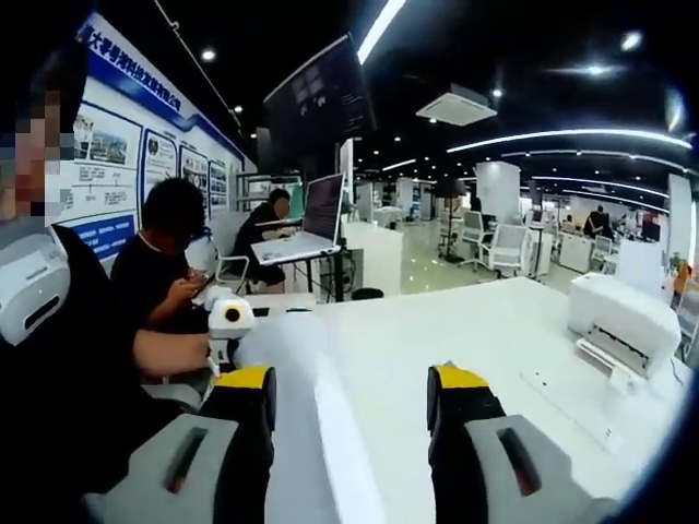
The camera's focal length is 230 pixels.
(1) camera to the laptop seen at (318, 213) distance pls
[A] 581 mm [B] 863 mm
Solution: B
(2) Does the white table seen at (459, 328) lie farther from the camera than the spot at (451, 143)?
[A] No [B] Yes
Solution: A
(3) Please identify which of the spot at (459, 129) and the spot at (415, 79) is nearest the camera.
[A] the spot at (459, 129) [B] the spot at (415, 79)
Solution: B
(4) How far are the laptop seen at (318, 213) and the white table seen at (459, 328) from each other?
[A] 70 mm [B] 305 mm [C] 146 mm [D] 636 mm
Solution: D
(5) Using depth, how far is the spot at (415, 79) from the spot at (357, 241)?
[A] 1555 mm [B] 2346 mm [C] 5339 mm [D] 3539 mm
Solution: B
